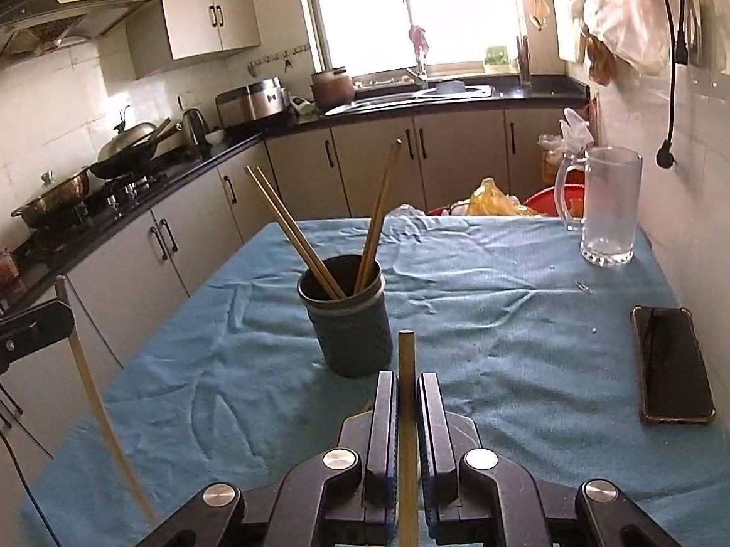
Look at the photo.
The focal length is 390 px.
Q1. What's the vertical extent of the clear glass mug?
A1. around 5.7 in

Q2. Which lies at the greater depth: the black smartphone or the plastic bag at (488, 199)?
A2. the plastic bag

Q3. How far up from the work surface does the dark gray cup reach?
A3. around 3.7 in

